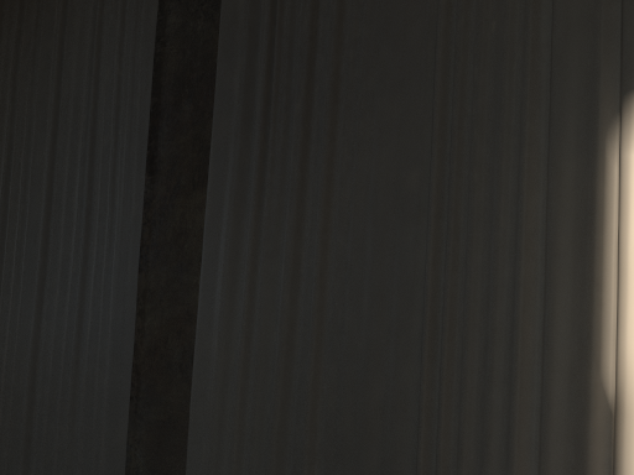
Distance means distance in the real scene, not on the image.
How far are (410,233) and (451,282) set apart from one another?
1.99ft

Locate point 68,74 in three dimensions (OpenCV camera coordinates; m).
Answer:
(-2.77, -1.80, 12.34)

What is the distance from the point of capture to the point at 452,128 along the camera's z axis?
8663 millimetres

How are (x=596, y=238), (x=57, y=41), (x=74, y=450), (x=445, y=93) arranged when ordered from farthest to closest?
(x=57, y=41) > (x=74, y=450) > (x=445, y=93) > (x=596, y=238)

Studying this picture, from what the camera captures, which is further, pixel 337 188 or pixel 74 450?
pixel 74 450

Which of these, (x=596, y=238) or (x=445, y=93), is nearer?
(x=596, y=238)

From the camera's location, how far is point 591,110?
7.94 metres

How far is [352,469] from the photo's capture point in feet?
28.2

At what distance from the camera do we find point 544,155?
323 inches

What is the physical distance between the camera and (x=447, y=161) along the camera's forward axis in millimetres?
8718

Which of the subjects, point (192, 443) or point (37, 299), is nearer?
point (192, 443)

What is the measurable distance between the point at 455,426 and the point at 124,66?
5679 mm

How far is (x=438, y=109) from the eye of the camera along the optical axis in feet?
28.8

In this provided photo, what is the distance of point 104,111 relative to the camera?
11.7 meters

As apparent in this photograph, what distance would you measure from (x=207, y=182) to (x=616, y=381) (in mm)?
4750

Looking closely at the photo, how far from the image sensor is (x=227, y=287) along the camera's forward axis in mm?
9925

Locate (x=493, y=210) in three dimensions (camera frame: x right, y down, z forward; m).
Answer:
(1.31, -0.19, 8.27)

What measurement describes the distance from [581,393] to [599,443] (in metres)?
0.36

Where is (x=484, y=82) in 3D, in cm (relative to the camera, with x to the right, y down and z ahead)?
(128, -117, 862)

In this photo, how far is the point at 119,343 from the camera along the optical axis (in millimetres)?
10792

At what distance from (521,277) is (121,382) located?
178 inches

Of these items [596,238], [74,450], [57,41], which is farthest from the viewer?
[57,41]

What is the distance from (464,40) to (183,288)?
363 centimetres
